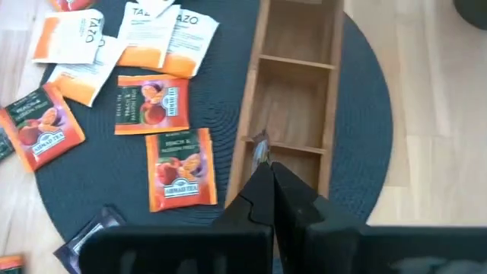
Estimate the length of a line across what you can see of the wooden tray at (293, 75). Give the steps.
Actual size ~ 8.0 cm
Edges: (243, 98), (335, 107)
Size in the image = sqrt((335 - 243)**2 + (107 - 98)**2) = 92 px
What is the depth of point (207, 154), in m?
0.252
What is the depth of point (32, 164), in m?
0.251
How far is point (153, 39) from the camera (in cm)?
27.6
